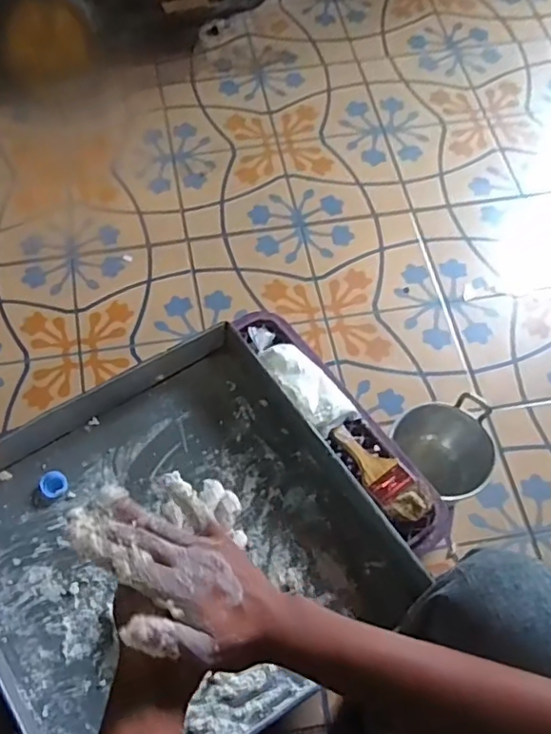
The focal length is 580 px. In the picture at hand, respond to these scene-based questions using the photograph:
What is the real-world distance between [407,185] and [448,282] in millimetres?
286

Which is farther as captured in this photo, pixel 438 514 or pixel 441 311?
pixel 441 311

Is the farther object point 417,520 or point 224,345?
point 224,345

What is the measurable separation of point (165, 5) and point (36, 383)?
100.2 cm

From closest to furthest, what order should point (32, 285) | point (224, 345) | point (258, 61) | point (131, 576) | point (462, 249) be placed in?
point (131, 576) < point (224, 345) < point (32, 285) < point (462, 249) < point (258, 61)

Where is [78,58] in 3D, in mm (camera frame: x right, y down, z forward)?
(-491, -723, 1560)

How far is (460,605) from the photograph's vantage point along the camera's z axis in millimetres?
445

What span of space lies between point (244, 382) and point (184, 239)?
0.621 m

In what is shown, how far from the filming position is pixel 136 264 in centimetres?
127.7

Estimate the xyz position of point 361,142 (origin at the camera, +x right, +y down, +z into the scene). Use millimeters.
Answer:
(191, -508, 1555)

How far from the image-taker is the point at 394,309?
1278 mm

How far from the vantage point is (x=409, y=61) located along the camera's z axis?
1739 mm

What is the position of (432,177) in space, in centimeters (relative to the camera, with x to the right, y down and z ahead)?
(35.1, -41.2, 150.9)

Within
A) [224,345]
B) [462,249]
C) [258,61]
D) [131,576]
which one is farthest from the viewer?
[258,61]

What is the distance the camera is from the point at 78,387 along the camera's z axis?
3.624 feet

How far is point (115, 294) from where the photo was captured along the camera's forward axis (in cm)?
124.3

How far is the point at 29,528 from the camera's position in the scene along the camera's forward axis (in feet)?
2.214

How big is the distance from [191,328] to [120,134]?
55.0cm

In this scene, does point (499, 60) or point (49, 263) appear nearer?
point (49, 263)

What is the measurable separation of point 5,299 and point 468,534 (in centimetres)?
101.8

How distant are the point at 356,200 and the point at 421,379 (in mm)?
477

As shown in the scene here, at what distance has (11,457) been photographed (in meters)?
0.714

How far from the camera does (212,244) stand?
4.394ft
